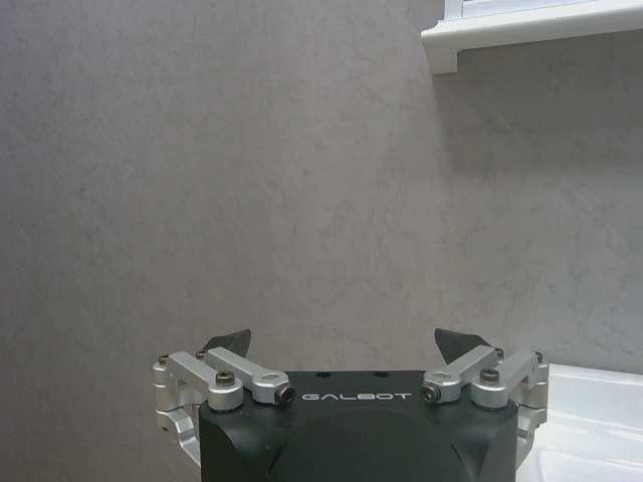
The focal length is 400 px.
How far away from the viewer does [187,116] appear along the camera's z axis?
0.69 meters

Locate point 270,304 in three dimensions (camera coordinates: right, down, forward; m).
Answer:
(-0.095, 0.107, 0.694)

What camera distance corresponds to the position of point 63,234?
0.84 metres

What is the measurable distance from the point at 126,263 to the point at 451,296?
24.96 inches

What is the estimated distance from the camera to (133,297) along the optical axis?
2.642ft

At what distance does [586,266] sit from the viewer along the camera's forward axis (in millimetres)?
521

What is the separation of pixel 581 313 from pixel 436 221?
23.1 cm

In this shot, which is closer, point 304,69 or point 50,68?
point 304,69

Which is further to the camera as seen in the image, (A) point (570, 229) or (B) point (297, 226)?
(B) point (297, 226)

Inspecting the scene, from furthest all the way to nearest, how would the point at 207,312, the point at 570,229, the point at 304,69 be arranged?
the point at 207,312
the point at 304,69
the point at 570,229

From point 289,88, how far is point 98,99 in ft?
1.33

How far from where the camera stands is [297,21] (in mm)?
605

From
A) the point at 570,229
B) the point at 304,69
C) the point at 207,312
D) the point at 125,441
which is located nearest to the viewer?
the point at 570,229

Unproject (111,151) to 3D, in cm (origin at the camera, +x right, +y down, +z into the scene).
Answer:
(-42.1, -18.4, 76.5)

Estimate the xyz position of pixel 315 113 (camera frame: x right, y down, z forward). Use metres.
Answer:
(-0.014, -0.206, 0.617)

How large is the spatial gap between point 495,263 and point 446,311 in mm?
103

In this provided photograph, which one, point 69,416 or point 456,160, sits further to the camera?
point 69,416

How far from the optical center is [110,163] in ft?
2.53

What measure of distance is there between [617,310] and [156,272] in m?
0.77

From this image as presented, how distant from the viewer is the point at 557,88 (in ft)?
1.66

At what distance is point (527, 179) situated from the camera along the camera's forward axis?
53.0cm

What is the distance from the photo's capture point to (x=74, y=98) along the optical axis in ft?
2.54

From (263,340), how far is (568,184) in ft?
1.76
